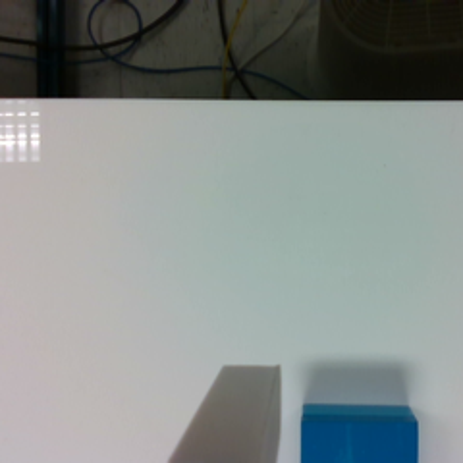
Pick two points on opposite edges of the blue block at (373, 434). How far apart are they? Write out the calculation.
Physical span ≈ 6.7 cm
Edge pixels: (301, 434), (417, 434)
Apparent span = 417 − 301 = 116 px
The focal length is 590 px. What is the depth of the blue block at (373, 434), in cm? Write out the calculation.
Depth = focal length × physical span ÷ apparent span = 590 × 6.7 ÷ 116 = 34.1 cm
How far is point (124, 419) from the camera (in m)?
0.374
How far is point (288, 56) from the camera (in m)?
1.285
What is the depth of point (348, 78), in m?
1.005
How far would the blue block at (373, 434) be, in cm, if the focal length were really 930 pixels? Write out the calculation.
Depth = focal length × physical span ÷ apparent span = 930 × 6.7 ÷ 116 = 53.7 cm
